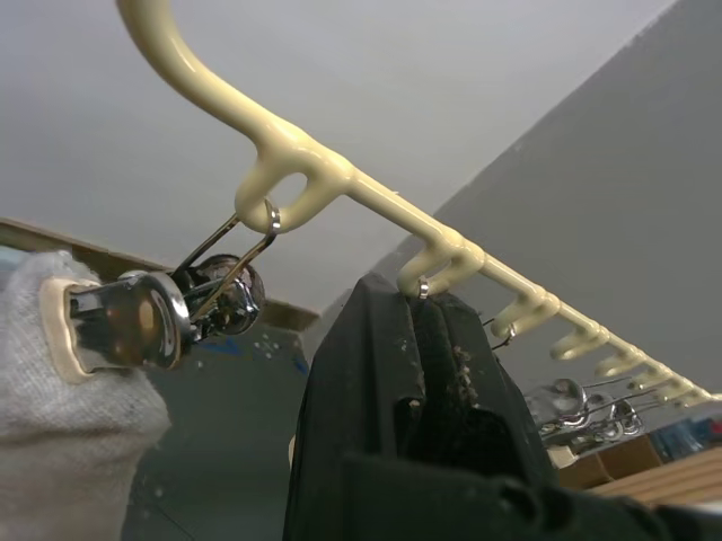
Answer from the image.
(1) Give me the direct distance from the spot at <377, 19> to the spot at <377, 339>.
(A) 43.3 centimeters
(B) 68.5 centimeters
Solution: B
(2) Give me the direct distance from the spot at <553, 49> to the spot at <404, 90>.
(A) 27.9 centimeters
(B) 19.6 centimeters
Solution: A
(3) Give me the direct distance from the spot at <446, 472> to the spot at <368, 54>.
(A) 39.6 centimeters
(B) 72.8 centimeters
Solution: B
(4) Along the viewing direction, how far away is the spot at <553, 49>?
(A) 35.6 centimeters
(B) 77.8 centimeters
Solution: B
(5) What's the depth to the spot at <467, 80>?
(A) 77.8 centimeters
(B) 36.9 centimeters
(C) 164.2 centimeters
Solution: A
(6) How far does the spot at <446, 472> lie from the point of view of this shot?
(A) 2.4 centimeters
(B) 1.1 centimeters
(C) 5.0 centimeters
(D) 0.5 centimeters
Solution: C
